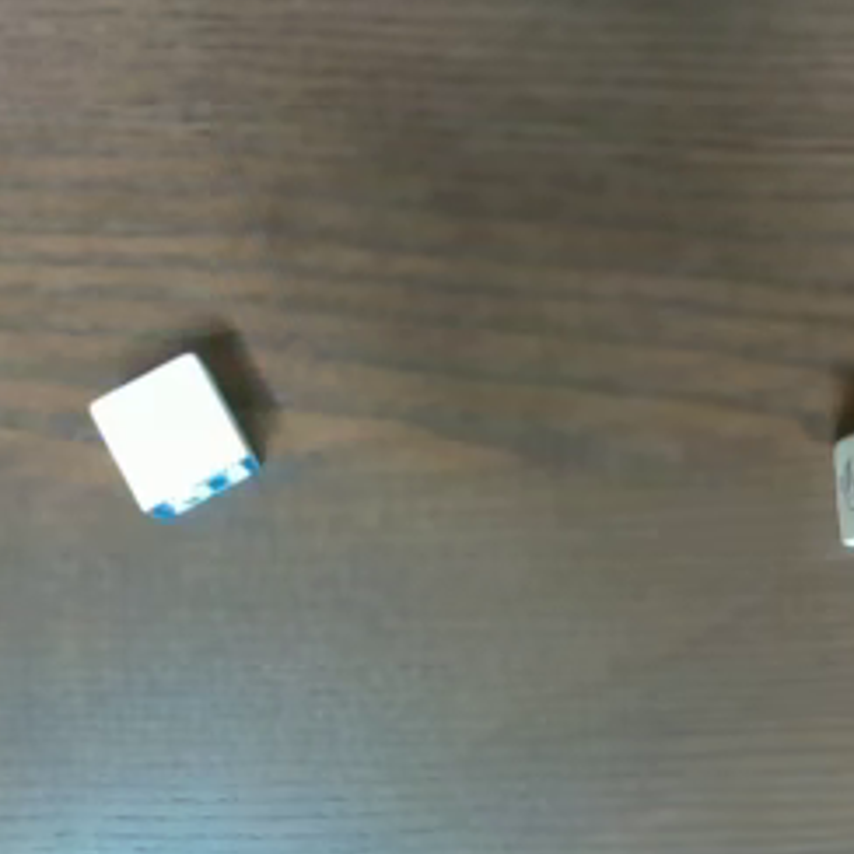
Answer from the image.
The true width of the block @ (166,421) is 3 cm.
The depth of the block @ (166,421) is 28 cm.
